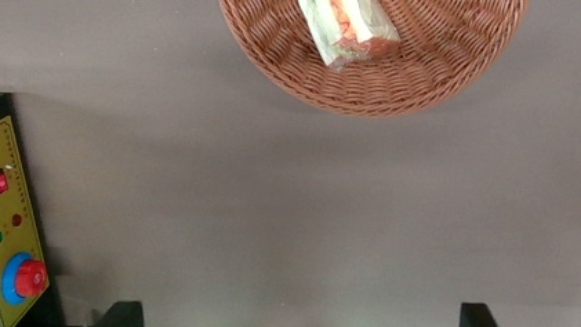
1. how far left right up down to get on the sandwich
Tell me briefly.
Just 1.7 cm right and 9.8 cm up.
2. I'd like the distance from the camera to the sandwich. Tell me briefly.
The camera is 44.0 cm from the sandwich.
